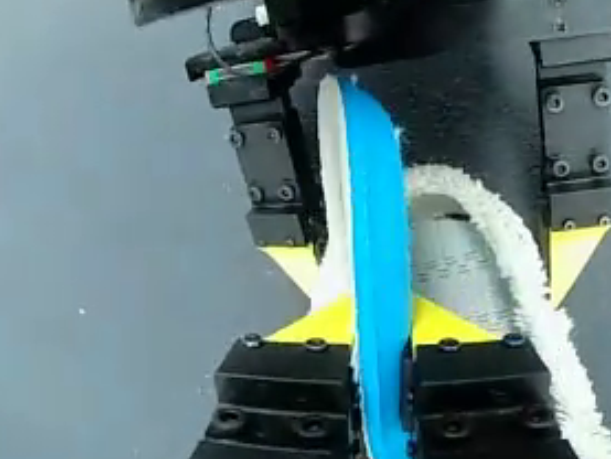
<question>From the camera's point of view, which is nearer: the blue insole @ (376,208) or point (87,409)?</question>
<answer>blue insole @ (376,208)</answer>
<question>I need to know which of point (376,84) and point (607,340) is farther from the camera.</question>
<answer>point (376,84)</answer>
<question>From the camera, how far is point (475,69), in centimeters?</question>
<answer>17.2</answer>
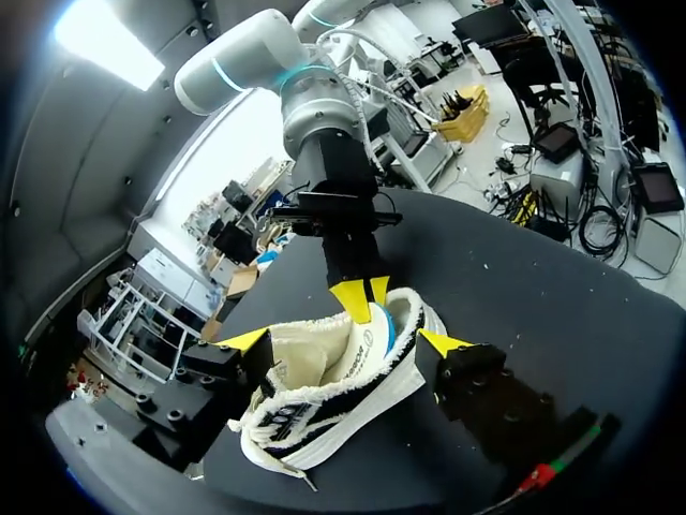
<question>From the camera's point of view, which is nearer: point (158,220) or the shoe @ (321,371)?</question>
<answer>shoe @ (321,371)</answer>
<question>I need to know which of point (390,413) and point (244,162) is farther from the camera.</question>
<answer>point (244,162)</answer>
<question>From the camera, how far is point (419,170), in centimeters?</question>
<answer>154.4</answer>
